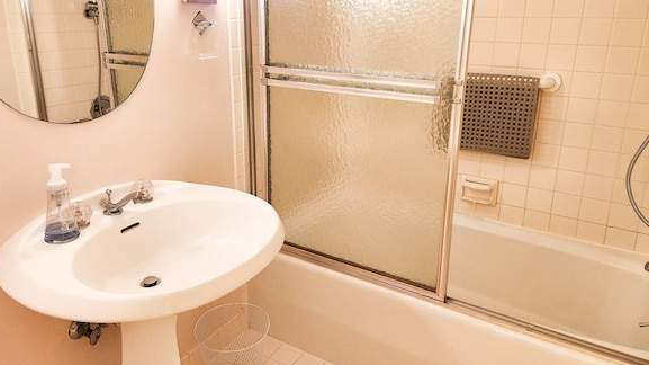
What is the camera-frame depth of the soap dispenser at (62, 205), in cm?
108.1
